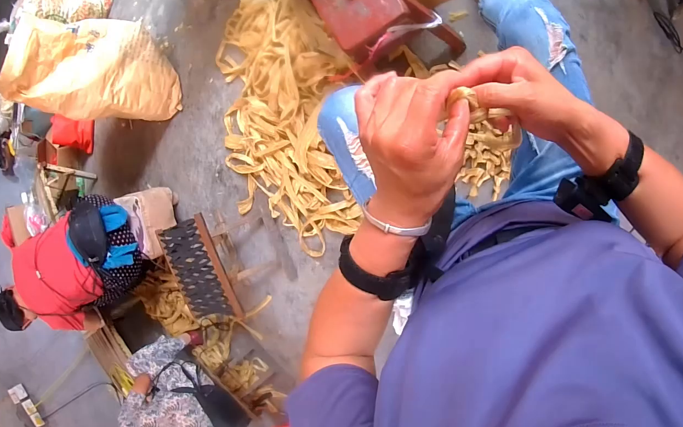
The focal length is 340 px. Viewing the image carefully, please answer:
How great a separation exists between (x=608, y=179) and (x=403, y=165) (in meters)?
0.203

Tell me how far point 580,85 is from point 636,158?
0.196 m

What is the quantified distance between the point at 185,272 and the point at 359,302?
0.840 m

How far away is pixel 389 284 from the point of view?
302 mm

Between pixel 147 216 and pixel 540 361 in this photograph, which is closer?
pixel 540 361

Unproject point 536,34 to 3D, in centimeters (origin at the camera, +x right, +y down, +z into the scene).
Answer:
(25.6, -23.3, 34.4)

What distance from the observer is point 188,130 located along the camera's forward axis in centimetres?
125.1

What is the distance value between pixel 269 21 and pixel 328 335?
2.913 feet

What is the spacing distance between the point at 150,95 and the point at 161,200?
41.7 cm

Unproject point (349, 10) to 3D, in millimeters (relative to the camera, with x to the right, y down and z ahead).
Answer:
(5, -304, 441)

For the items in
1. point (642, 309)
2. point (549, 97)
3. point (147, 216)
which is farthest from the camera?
point (147, 216)

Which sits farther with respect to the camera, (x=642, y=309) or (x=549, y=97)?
(x=549, y=97)

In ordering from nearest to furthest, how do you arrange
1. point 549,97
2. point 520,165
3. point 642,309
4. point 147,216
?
1. point 642,309
2. point 549,97
3. point 520,165
4. point 147,216

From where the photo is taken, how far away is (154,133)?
4.455 feet

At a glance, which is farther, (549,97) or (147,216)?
(147,216)

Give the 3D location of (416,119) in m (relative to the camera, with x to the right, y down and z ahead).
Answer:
(0.049, -0.061, 0.211)

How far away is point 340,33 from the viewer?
456mm

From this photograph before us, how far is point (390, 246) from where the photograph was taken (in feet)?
0.918

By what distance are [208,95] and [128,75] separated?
0.351 metres

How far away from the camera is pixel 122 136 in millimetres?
1508

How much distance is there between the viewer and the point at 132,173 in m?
1.548

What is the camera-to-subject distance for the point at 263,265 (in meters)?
1.263

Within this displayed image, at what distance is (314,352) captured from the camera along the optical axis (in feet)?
1.127
